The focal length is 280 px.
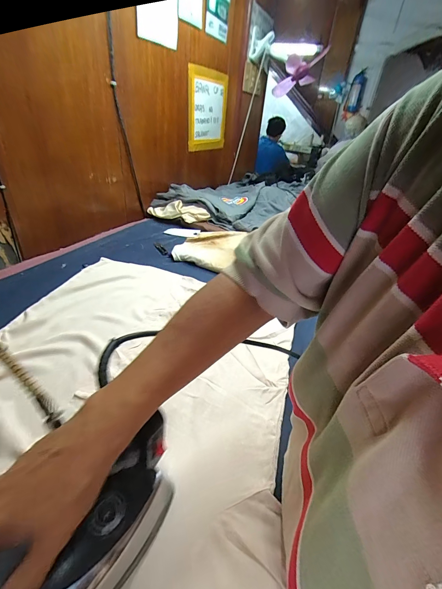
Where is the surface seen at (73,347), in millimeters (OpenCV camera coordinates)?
(-276, 99, 519)

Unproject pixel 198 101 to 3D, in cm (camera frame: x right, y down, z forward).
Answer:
(-10.0, -84.6, 121.6)

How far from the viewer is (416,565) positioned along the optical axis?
133 millimetres

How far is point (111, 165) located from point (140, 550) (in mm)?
1098

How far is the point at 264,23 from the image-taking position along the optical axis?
4.777 ft

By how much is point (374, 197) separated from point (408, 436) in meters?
0.149

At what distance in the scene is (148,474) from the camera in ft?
0.999

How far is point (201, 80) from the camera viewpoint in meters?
1.193

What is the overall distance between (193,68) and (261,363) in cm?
122.3

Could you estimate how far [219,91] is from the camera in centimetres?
135.5

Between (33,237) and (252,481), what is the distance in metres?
0.953

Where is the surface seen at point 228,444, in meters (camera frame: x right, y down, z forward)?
(0.010, 0.212, 0.393)

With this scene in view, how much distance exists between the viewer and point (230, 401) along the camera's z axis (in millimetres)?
453

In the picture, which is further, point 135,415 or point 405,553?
point 135,415

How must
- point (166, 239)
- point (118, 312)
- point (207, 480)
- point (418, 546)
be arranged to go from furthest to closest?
1. point (166, 239)
2. point (118, 312)
3. point (207, 480)
4. point (418, 546)

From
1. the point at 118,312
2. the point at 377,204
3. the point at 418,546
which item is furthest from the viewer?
the point at 118,312

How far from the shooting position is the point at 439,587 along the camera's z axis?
0.122m

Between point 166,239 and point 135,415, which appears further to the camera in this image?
point 166,239

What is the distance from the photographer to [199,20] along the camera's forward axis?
1.094 metres

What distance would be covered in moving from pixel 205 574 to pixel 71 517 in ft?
0.580

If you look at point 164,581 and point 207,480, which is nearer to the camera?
point 164,581

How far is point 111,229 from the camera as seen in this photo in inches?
39.29

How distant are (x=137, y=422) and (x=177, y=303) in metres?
0.447
